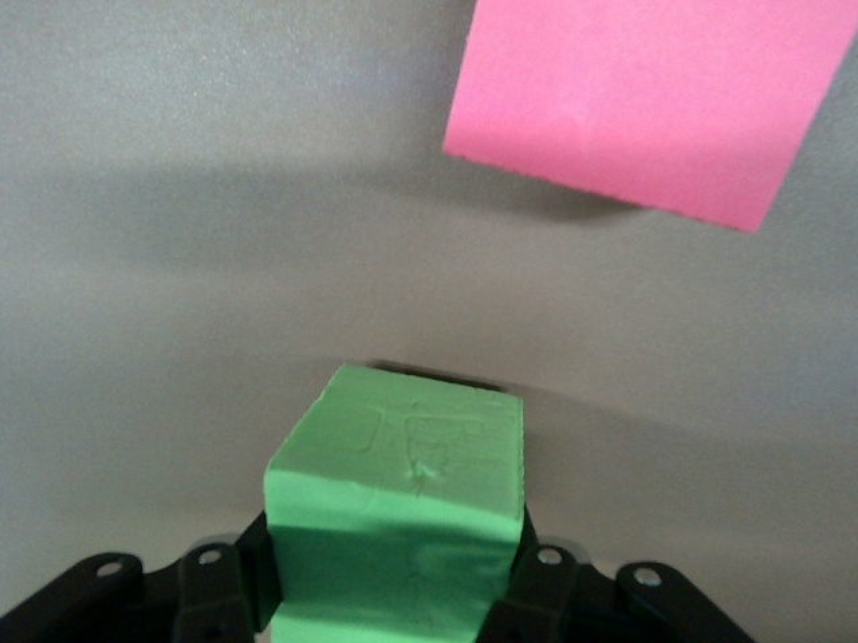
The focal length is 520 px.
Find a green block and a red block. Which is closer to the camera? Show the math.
Green block: pixel (404, 469), depth ≈ 12.2 cm
Red block: pixel (644, 94), depth ≈ 8.8 cm
Depths: 8.8 < 12.2
Closer: red block
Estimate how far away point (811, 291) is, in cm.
14.9
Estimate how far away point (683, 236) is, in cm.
15.0
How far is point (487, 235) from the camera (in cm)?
15.9
